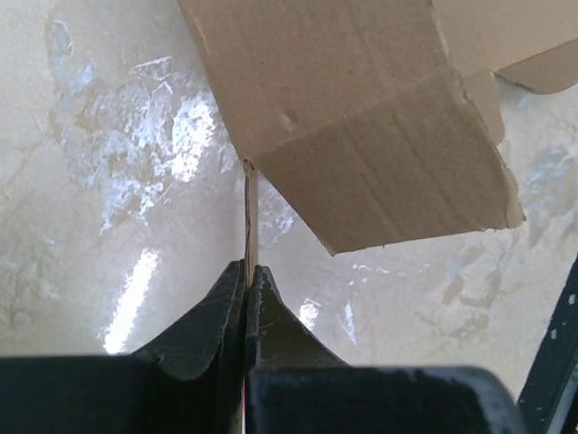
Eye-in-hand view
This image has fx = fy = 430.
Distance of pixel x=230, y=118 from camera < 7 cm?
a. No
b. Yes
a
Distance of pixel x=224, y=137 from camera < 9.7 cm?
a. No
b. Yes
a
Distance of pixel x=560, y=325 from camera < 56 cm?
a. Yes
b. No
a
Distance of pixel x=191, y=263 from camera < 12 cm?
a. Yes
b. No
b
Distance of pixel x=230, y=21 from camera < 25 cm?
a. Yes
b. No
a
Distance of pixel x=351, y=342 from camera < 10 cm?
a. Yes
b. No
b
